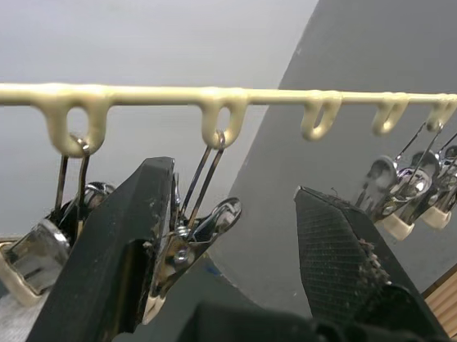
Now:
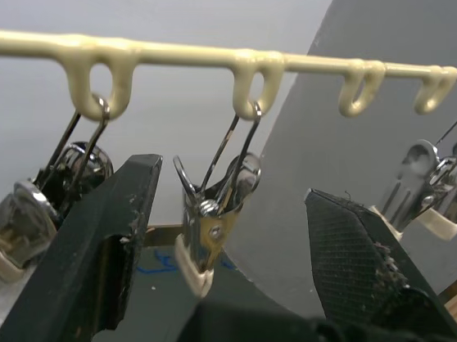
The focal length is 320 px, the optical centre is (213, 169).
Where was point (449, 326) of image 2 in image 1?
on the gripper
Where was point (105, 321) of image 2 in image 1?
on the gripper
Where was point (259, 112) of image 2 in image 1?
moved
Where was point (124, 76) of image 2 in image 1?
moved
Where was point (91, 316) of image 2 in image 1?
on the gripper
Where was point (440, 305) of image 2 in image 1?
on the gripper
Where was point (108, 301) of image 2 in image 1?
on the gripper
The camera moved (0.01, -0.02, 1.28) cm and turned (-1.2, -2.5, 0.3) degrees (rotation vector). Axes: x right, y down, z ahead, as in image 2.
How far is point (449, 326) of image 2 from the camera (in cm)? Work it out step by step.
In image 1: it moves with the camera, so can't triangulate
Estimated depth ≈ 6.0 cm
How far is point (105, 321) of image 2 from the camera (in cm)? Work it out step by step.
In image 1: it moves with the camera, so can't triangulate
Estimated depth ≈ 7.2 cm
